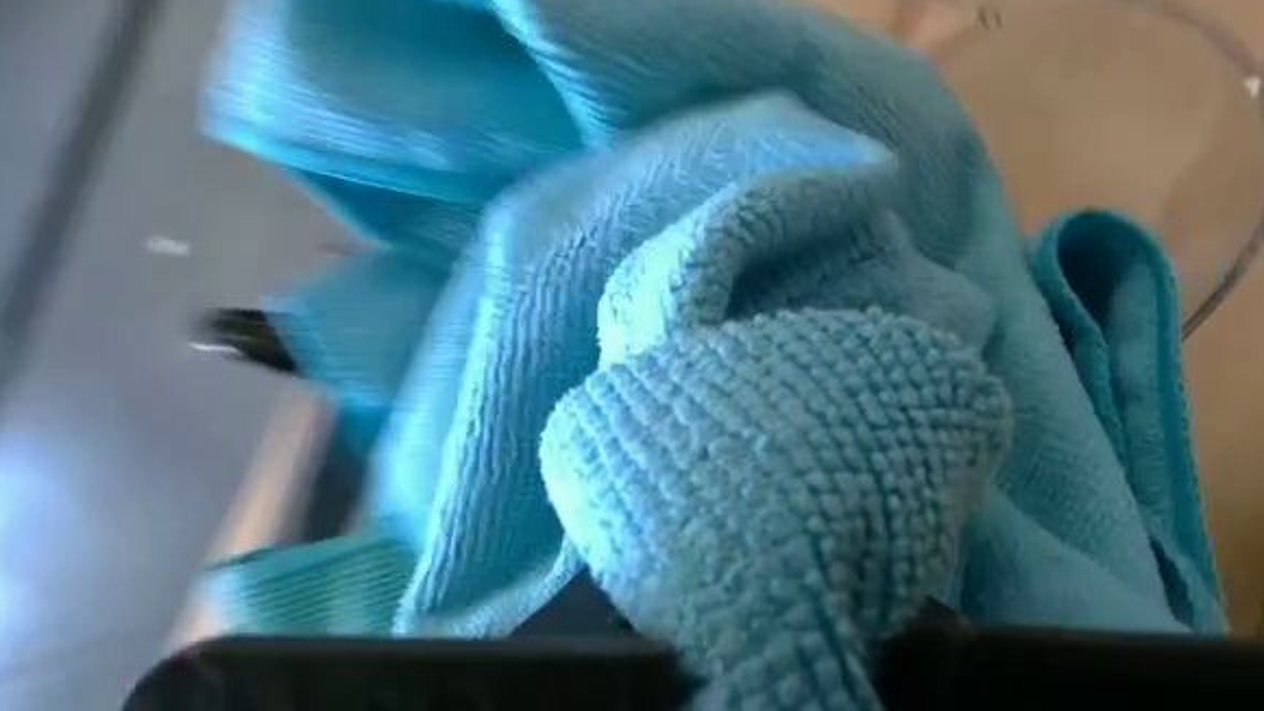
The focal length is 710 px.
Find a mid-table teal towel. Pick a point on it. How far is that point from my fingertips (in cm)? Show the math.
Where the fingertips would meet: at (711, 501), depth ≈ 11.0 cm
Mid-table teal towel: at (711, 319), depth ≈ 8.2 cm
Ahead = object depth - fingertip depth = 8.2 - 11.0 = -2.8 cm
Right of the fingertips ≈ -0.2 cm
Down from the fingertips ≈ -2.6 cm
Distance = sqrt(ahead^2 + right^2 + down^2) = sqrt((-2.8)^2 + (-0.2)^2 + (-2.6)^2) = 3.8 cm
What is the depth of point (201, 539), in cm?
135.1
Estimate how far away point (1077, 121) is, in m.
0.21
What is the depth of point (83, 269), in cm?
141.6
